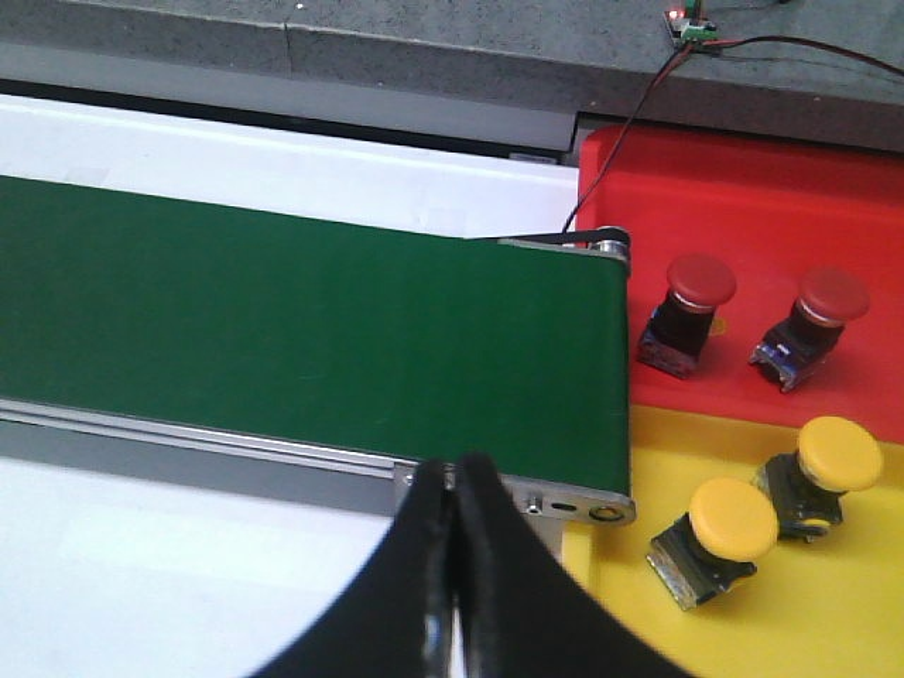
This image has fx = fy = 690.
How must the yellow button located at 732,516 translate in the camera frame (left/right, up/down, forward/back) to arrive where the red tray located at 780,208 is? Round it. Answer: right: 13 cm, up: 17 cm and forward: 24 cm
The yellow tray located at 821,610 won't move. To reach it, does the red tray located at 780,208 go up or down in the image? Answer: down
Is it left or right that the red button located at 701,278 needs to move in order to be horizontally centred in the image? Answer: left
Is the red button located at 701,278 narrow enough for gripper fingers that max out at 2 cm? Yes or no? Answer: no
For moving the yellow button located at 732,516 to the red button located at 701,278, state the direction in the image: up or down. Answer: up
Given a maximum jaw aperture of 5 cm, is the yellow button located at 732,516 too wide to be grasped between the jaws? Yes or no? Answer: no
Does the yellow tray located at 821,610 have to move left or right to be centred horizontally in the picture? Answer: left
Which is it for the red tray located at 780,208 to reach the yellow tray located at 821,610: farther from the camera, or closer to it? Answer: closer
